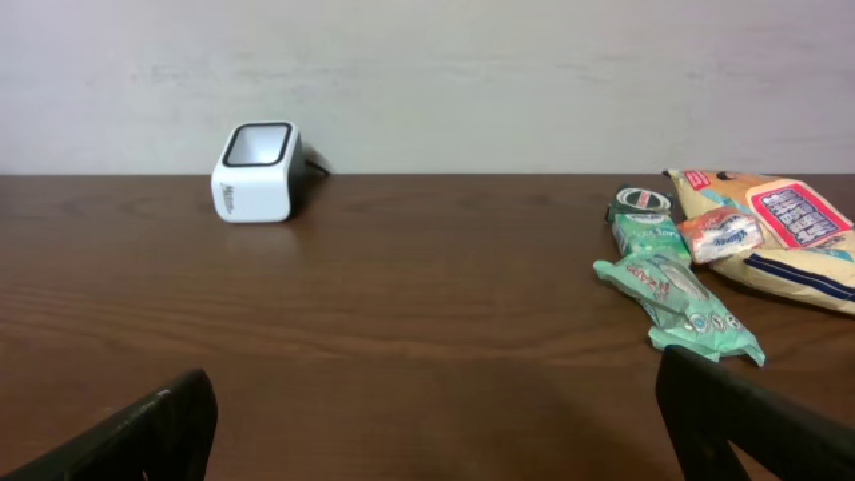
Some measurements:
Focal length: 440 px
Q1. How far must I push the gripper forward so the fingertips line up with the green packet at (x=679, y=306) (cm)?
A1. 20 cm from the fingertips.

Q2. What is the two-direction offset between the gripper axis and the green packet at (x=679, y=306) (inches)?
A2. Go 7 in to the right and 4 in down.

